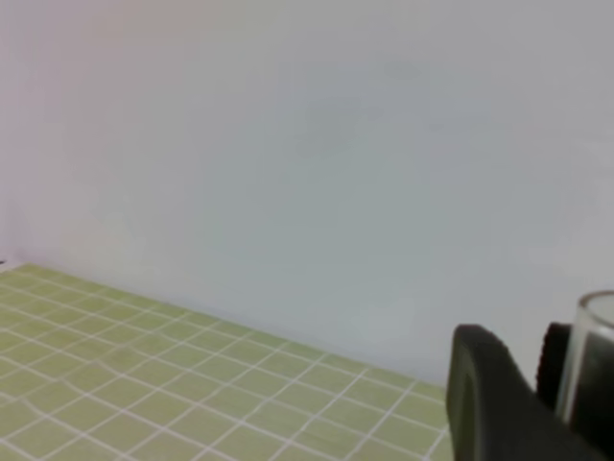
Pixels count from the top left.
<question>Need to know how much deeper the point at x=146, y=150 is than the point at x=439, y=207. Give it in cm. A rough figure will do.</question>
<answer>16</answer>
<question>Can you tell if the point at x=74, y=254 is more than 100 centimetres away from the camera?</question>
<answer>no</answer>
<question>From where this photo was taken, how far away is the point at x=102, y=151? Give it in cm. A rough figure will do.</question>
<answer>70</answer>
